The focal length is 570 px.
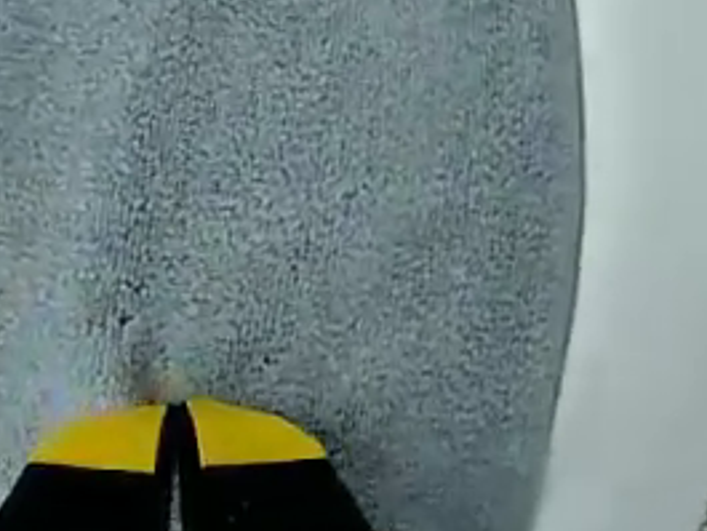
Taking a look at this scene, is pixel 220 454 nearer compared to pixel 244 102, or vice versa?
pixel 220 454

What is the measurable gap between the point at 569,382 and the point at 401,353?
41mm

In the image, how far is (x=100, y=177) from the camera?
127 millimetres

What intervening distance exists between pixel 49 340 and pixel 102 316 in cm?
1.7

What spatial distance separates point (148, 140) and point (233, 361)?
57 millimetres

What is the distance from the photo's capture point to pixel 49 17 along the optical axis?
0.432 ft

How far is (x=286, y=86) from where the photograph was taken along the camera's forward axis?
0.412 ft

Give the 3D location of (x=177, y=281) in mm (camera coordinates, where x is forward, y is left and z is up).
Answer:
(123, 39, -4)

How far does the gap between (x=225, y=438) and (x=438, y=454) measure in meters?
0.048

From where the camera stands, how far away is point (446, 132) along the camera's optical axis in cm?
12.3

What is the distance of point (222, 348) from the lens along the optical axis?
122mm

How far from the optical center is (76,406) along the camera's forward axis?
0.123 metres

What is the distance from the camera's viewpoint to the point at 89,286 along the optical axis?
12.3 centimetres

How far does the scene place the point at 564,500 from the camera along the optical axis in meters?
0.120

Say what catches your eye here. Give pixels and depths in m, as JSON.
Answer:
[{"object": "grey towel", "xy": [193, 33], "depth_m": 0.128}]

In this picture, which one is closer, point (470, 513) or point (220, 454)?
point (220, 454)

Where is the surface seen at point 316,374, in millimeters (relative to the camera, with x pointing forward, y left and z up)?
(121, 7, -24)
